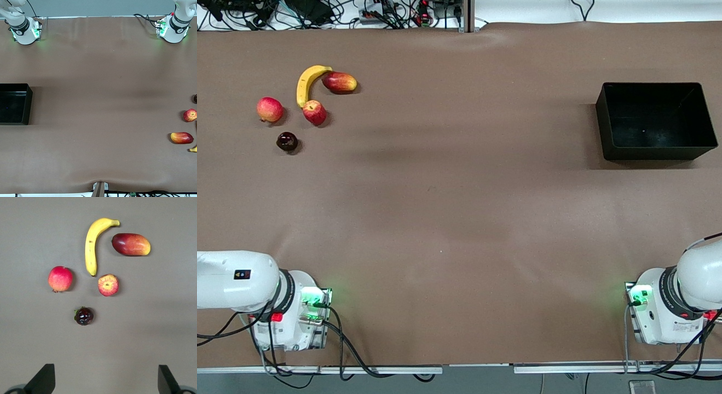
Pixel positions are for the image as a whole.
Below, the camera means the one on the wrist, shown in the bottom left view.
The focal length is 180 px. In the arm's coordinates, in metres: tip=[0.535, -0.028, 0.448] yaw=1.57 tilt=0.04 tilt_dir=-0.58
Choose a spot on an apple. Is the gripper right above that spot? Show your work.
Apple: pixel (107, 285)
Where the gripper would land: (117, 309)
Gap right in the picture ≈ -0.027 m
Gap up in the picture ≈ 0.085 m
Picture right, in the arm's axes = (cos(yaw), sin(yaw)) = (cos(1.57), sin(1.57)) = (0.001, 1.000)
Picture up, in the arm's axes = (-sin(yaw), cos(yaw)) = (-1.000, 0.001)
Move = gap right * picture right + gap up * picture up = -0.027 * (0.001, 1.000) + 0.085 * (-1.000, 0.001) = (-0.085, -0.027) m
Goal = tip + move = (0.535, -0.028) + (-0.085, -0.027) = (0.450, -0.055) m
Distance to move = sqrt((-0.085)^2 + (-0.027)^2) = 0.089 m
Lined up (within 0.02 m)? 0.089 >= 0.02, so no
